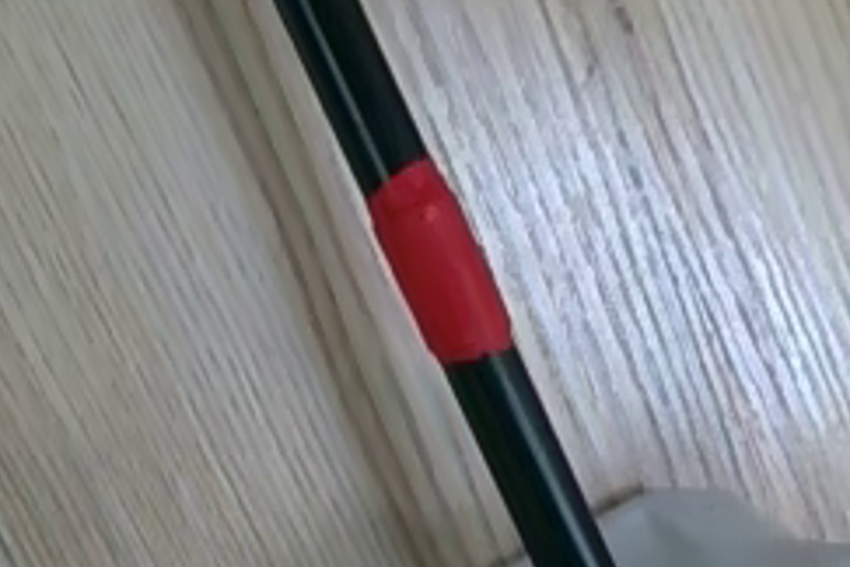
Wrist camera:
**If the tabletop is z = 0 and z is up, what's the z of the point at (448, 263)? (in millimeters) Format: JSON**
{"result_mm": 30}

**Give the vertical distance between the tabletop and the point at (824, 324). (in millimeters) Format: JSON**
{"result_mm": 0}

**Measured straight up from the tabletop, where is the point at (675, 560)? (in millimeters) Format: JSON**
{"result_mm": 18}

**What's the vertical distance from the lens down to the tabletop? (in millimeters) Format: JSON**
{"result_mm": 215}

